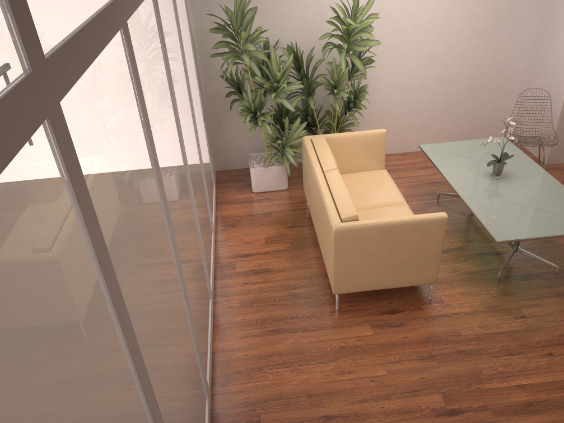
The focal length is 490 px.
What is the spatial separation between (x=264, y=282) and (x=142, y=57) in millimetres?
2468

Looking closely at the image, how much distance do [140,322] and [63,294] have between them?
668 mm

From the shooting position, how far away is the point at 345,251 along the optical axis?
3.72 metres

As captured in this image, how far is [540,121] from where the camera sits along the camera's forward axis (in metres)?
6.08

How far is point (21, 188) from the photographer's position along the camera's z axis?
96 cm

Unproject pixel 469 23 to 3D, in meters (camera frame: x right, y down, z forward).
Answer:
(2.12, -2.11, 5.82)

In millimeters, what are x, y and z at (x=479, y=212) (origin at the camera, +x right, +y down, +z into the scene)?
(1632, 12, 4118)

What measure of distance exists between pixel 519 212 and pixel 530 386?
1.47 metres

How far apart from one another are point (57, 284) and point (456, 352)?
3159mm

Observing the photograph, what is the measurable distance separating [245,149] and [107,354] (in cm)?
512

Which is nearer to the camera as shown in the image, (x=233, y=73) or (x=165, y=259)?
(x=165, y=259)

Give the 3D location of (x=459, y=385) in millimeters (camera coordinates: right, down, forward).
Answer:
(1212, 1183, 3284)

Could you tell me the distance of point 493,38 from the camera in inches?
233

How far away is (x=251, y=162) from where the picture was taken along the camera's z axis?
232 inches

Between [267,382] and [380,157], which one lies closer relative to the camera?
[267,382]

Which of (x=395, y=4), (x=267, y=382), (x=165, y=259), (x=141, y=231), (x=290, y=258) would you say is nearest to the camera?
(x=141, y=231)

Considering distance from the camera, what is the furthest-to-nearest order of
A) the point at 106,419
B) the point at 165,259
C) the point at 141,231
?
the point at 165,259 > the point at 141,231 > the point at 106,419

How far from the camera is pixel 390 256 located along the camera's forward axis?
3.78 meters

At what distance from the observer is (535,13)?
5.83 metres

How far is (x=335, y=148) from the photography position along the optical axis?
16.9 feet

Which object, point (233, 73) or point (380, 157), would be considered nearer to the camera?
point (380, 157)

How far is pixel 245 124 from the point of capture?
6.14 meters

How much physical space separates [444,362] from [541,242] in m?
1.92
